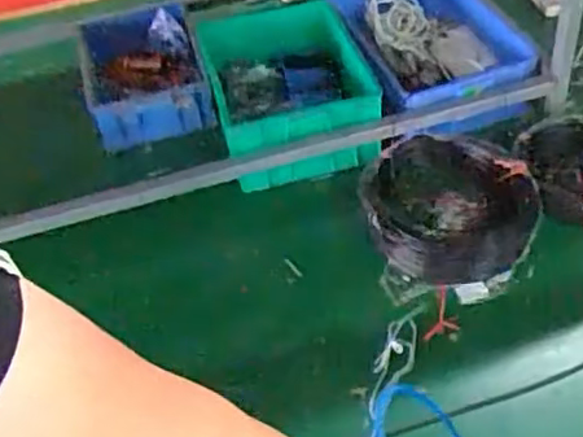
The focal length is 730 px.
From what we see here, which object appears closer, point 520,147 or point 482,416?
point 482,416

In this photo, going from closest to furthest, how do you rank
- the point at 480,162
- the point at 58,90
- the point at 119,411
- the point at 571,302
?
the point at 119,411, the point at 571,302, the point at 480,162, the point at 58,90

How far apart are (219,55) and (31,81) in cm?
52.7

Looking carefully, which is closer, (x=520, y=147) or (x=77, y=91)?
(x=520, y=147)

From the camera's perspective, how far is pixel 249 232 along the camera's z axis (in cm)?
176.8

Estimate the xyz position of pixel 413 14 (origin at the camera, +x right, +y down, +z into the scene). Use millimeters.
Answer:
(379, -630, 2231)

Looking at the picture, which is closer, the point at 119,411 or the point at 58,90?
the point at 119,411

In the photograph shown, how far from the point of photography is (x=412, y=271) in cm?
166.6

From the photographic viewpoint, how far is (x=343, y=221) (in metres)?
1.744

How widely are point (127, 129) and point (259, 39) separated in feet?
1.540

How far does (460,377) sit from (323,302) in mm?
348

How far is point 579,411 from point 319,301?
590 mm

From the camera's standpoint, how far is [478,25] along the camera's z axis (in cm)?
214.0

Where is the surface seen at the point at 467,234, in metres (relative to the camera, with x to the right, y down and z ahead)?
(0.417, 0.037, 1.717)

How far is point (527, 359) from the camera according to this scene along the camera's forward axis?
149.5 centimetres

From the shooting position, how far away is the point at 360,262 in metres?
1.686

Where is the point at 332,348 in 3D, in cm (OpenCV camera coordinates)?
(8.9, 28.1, 158.7)

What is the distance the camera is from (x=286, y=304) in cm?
165.9

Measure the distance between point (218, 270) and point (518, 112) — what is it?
2.896ft

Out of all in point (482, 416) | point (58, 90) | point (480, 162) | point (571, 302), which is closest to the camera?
point (482, 416)

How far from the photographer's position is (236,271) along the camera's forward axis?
1.715m

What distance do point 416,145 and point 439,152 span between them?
6.2cm

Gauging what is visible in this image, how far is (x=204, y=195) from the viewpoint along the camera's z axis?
1818 millimetres
